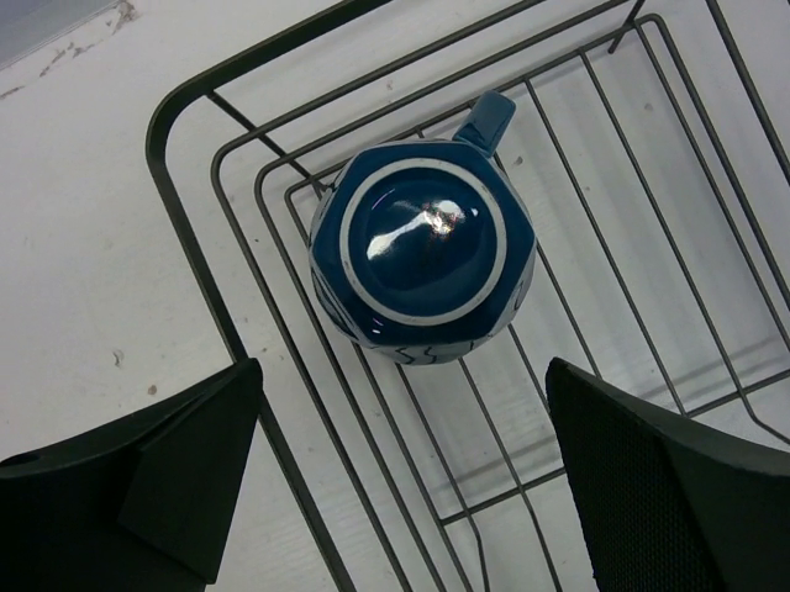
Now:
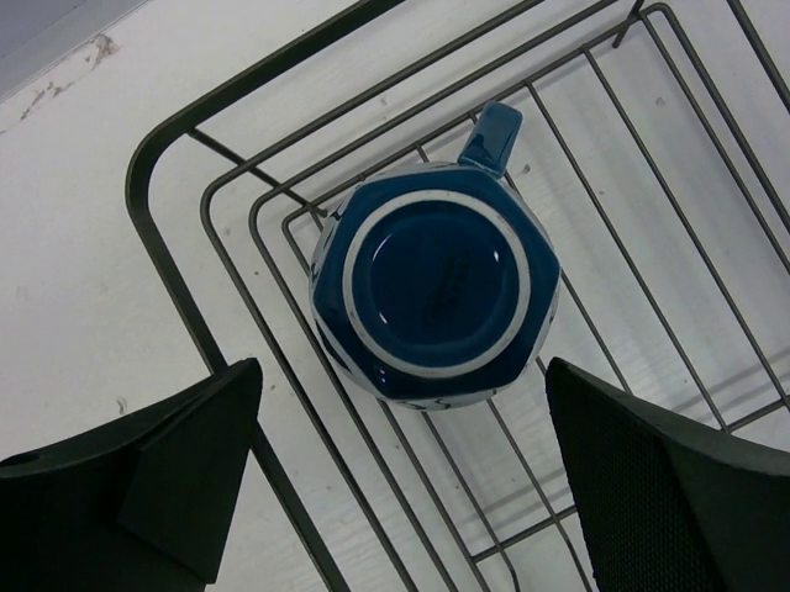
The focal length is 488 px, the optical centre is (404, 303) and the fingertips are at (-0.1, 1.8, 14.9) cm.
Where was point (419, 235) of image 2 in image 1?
[411, 198]
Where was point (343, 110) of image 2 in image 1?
[351, 87]
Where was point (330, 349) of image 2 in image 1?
[327, 300]
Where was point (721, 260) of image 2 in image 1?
[693, 260]
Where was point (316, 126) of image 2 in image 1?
[324, 101]
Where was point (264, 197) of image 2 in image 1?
[271, 166]
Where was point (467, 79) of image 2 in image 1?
[468, 70]
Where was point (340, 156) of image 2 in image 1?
[344, 132]
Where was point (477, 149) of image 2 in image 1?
[470, 130]
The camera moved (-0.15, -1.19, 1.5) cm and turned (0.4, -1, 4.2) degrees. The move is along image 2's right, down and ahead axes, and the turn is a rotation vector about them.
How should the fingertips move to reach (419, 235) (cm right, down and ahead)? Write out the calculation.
Match in image 1: (411, 198)
Lens distortion: small
Corrected for the turn = (411, 198) rotated by (-0.4, 1, -4.2) degrees = (412, 201)
Disparity in y = 201 - 235 = -34 px
Pixels from centre = 201 - 303 = -102 px
Depth = (focal length * move down - pixels from centre * move ahead) / disparity = (488 * (-1.19) - (-102) * 1.5) / (-34) = (-580.72 - (-153)) / (-34) = -427.72 / (-34) = 12.6 cm
Right of the camera = (x - centre x) * depth / focal length = (419 - 404) * 12.6 / 488 = 0.4 cm
Down from the camera = (y - centre y) * depth / focal length = (235 - 303) * 12.6 / 488 = -1.8 cm
Offset = (right, down, depth) - fingertips = (0.4, -1.8, 12.6) - (-0.1, 1.8, 14.9) = (0.5, -3.6, -2.3) cm
Between the fingers? no
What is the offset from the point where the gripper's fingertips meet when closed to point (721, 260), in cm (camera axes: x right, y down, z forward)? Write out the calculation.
Match in image 1: (693, 260)
Lens distortion: small
Corrected for the turn = (693, 260) rotated by (-0.4, 1, -4.2) degrees = (701, 241)
Disparity in x = 701 - 721 = -20 px
Pixels from centre = 701 - 404 = 297 px
Depth = (focal length * move right - pixels from centre * move ahead) / disparity = (488 * (-0.15) - 297 * 1.5) / (-20) = (-73.2 - 445.5) / (-20) = -518.7 / (-20) = 25.9 cm
Right of the camera ~ 17.1 cm
Down from the camera ~ -2.3 cm
Offset = (right, down, depth) - fingertips = (17.1, -2.3, 25.9) - (-0.1, 1.8, 14.9) = (17.2, -4.1, 11.0) cm
Between the fingers? no
